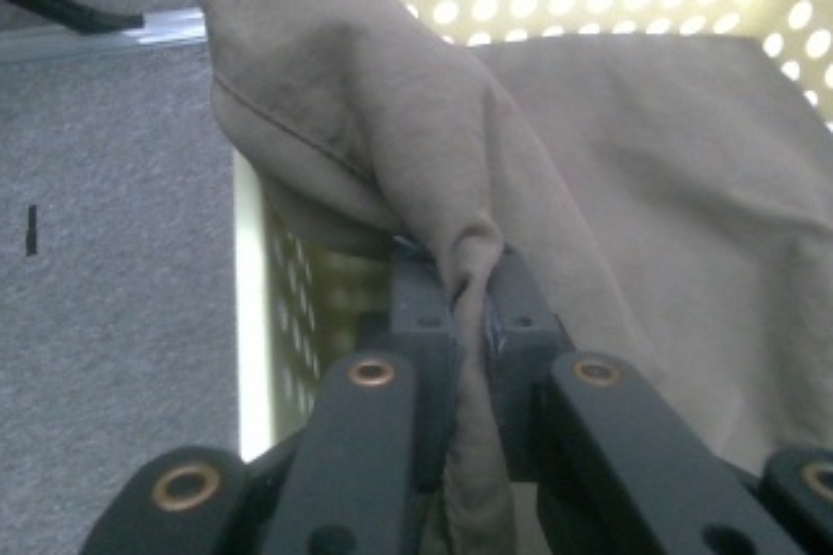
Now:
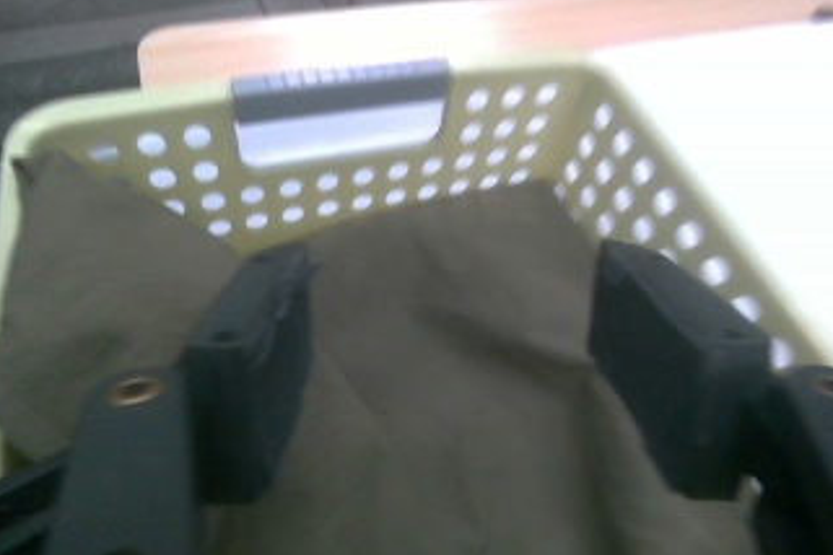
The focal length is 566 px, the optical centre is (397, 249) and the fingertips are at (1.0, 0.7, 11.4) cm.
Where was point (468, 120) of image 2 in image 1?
out of view
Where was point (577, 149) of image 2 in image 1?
out of view
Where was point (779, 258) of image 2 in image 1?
out of view
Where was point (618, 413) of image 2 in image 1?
out of view
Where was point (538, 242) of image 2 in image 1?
[748, 93]
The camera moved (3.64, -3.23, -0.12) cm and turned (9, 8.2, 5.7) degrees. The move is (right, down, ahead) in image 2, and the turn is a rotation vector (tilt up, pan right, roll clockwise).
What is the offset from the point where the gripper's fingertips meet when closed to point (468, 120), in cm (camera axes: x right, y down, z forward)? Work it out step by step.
In image 1: out of view, so can't triangulate
Estimated depth ≈ 22.5 cm
Right of the camera = (x − centre x) × depth / focal length = (468 − 397) × 22.5 / 566 = 2.8 cm
Down from the camera = (y − centre y) × depth / focal length = (120 − 249) × 22.5 / 566 = -5.1 cm
Offset = (right, down, depth) − fingertips = (2.8, -5.1, 22.5) − (1.0, 0.7, 11.4) = (1.8, -5.8, 11.1) cm
Between the fingers? no
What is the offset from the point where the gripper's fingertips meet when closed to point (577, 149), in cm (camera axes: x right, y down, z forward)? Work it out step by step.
In image 1: out of view, so can't triangulate
Estimated depth ≈ 23.9 cm
Right of the camera = (x − centre x) × depth / focal length = (577 − 397) × 23.9 / 566 = 7.6 cm
Down from the camera = (y − centre y) × depth / focal length = (149 − 249) × 23.9 / 566 = -4.2 cm
Offset = (right, down, depth) − fingertips = (7.6, -4.2, 23.9) − (1.0, 0.7, 11.4) = (6.6, -4.9, 12.5) cm
Between the fingers? no
